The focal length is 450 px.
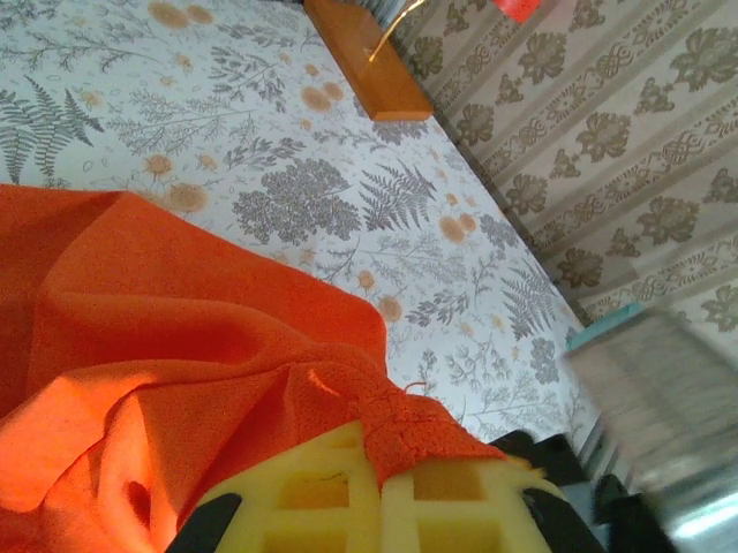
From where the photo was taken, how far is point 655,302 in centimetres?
62.4

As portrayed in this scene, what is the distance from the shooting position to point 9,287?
0.267 metres

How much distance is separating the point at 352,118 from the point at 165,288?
0.357 meters

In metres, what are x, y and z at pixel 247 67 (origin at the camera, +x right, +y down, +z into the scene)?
(-0.146, -0.244, 0.518)

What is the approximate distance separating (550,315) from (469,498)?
601mm

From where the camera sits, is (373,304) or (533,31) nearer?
(373,304)

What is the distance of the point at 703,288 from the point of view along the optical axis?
0.577m

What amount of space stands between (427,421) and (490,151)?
27.65 inches

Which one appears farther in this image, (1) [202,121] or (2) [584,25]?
(2) [584,25]

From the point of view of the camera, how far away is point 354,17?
0.679 m

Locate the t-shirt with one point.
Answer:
[173, 334]

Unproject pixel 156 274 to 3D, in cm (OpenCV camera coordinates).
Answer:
(-15.8, -0.2, 32.6)

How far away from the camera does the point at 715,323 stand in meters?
0.580

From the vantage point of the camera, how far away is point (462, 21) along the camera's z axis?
26.75 inches

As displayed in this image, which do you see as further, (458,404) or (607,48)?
(607,48)

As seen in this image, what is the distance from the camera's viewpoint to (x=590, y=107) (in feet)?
1.963

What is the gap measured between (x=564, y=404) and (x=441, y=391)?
19.7cm

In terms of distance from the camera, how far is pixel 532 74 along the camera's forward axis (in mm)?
636
